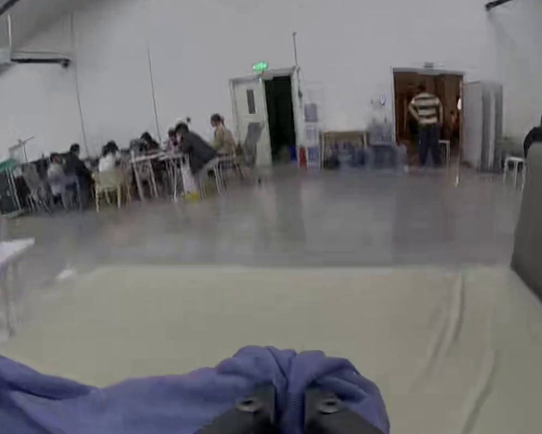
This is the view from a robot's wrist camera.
The point at [431, 128] sits deeper in the scene than the point at [165, 307], by 15.6 feet.
The 3D distance between the point at [117, 219] and the point at [107, 51] comes to 17.1 feet.
The direct distance between the point at [238, 5] and the point at [351, 137] works out to 12.7 feet.
In camera coordinates, the point at [448, 208] has a depth of 11.0 feet.
Relative to the camera, the point at [117, 219] sits at a depth of 14.1 feet.
The point at [351, 137] appears at a camera distance of 19.7 feet.
The distance from the camera to the point at [107, 51] is 21.6 feet.
